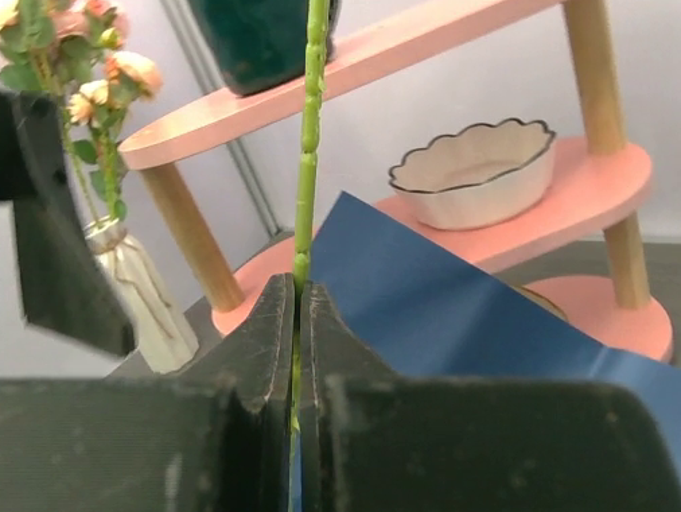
Find the depth of point (273,387).
A: 63 centimeters
B: 31 centimeters
C: 8 centimeters
D: 15 centimeters
C
Where along the depth axis is point (455,58), counting from the camera?
A: 21 centimeters
B: 38 centimeters
C: 70 centimeters
C
Which one is deeper in the image, point (277,283) or point (408,128)?
A: point (408,128)
B: point (277,283)
A
Depth of point (400,58) from the viewer?
A: 32 centimeters
B: 22 centimeters
A
Of point (178,70) and point (112,111), which lies nearer to the camera?
A: point (178,70)
B: point (112,111)
B
Give the 3D distance separating point (400,58) and point (178,70).
A: 156 centimeters
B: 77 centimeters
C: 109 centimeters
D: 222 centimeters
B
